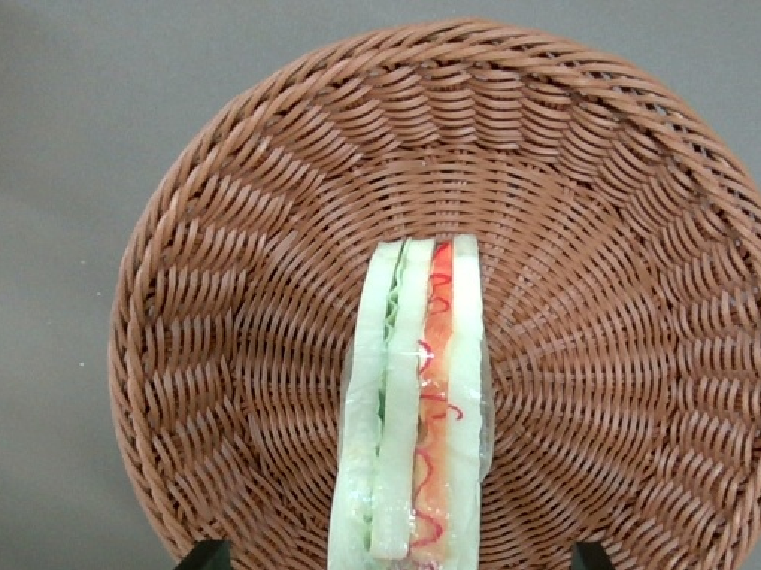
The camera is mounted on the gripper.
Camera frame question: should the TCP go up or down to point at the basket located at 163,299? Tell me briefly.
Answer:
Up, in its own frame.
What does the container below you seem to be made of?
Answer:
It seems to be made of woven wicker or a wicker-like material.
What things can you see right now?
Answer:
I can see a wrapped sandwich in a round brown basket on a grey surface, with the dark tips of my gripper at the bottom edge.
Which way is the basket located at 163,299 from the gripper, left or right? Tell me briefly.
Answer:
left
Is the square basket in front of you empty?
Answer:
The basket is round, and it isn't empty.
